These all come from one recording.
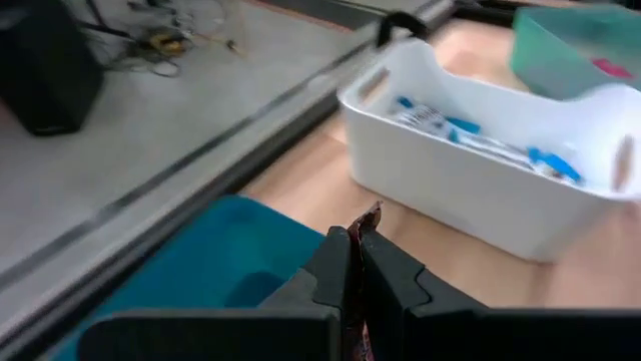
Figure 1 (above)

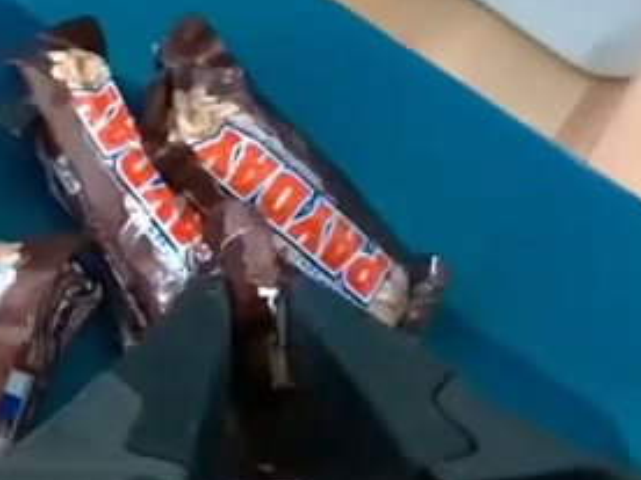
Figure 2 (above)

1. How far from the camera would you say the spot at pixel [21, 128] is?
0.174 m
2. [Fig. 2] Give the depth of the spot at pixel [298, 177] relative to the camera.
0.179 m
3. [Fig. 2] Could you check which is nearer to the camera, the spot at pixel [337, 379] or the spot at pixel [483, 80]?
the spot at pixel [337, 379]
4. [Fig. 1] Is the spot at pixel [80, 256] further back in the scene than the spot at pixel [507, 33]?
yes
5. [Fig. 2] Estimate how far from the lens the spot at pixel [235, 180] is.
0.173 m
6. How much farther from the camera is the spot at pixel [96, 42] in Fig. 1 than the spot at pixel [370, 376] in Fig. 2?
2.519 m
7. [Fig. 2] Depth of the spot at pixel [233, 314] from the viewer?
0.108 m
